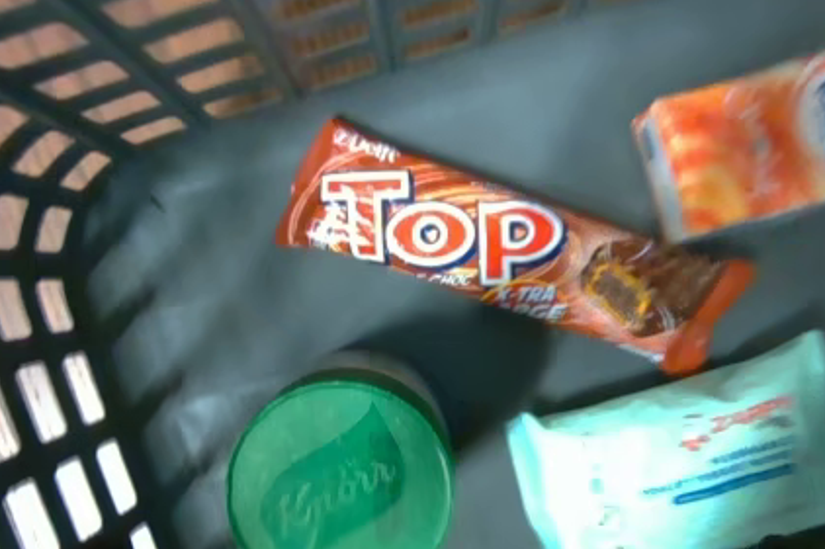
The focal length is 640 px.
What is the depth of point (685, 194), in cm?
22.8
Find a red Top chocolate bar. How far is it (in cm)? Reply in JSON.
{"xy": [386, 208], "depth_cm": 23.6}
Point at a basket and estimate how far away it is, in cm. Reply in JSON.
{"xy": [65, 313], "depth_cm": 23.4}
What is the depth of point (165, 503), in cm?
25.8
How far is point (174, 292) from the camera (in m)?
0.25
